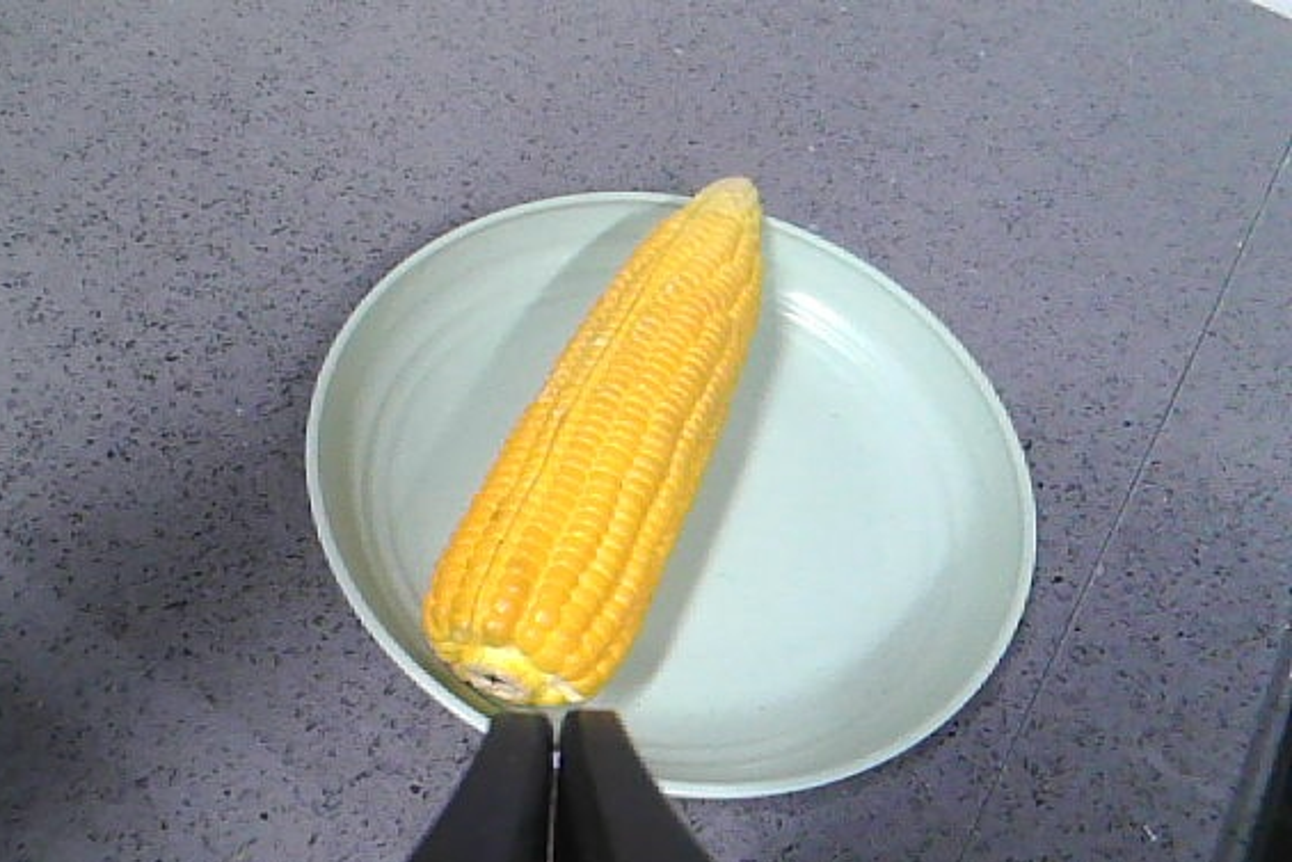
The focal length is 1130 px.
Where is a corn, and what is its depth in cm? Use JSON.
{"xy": [547, 572], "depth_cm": 26.1}
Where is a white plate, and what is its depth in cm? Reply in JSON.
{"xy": [842, 595], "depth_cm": 31.0}
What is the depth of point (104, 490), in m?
0.31
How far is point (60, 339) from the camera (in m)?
0.33
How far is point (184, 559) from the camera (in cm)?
30.1
